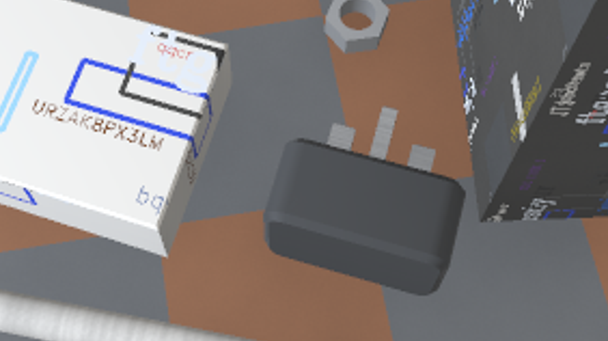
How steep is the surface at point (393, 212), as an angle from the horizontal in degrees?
0
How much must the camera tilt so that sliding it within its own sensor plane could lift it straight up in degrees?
70
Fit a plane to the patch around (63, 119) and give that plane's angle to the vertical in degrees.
90
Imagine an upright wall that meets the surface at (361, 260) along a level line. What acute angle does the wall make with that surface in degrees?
0
